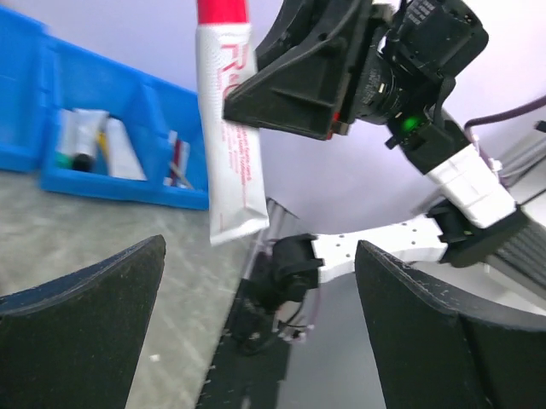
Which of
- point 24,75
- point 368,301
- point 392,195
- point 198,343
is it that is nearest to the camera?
point 368,301

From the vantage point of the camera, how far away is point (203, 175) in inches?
26.87

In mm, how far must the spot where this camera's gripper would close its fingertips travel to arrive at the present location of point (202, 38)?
117

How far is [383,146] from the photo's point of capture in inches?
27.92

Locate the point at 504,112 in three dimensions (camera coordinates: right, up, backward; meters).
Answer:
(0.460, 0.186, -0.653)

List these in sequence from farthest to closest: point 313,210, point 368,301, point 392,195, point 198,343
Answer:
point 313,210 → point 392,195 → point 198,343 → point 368,301

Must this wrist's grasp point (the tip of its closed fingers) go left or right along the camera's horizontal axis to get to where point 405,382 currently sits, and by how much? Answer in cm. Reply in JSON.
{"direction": "right", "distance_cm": 4.3}

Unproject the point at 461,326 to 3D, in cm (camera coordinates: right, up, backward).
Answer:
(3.7, -2.3, -6.4)

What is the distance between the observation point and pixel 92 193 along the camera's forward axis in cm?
48.0

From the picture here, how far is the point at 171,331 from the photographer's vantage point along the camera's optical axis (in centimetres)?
45.6

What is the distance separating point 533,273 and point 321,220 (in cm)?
44.9

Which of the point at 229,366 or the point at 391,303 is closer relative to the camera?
the point at 391,303

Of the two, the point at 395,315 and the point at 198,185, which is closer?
the point at 395,315

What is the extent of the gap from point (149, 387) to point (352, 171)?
1.862 ft

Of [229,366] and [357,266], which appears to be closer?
[357,266]

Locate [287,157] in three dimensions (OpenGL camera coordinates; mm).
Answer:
(36, 112, -761)

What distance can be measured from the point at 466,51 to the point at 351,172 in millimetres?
490

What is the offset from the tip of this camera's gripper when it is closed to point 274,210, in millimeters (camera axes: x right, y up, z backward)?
(12, 9, -657)

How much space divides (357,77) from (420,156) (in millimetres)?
141

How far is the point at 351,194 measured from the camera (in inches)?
30.85

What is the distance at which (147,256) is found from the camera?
12.9 centimetres

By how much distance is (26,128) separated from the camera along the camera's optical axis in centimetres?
46.1

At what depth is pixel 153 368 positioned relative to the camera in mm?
410

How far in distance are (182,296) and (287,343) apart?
7.84 inches

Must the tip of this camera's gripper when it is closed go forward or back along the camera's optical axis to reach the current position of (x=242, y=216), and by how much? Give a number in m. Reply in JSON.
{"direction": "forward", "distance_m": 0.084}

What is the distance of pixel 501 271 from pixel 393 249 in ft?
0.855

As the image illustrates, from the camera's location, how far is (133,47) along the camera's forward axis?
684mm
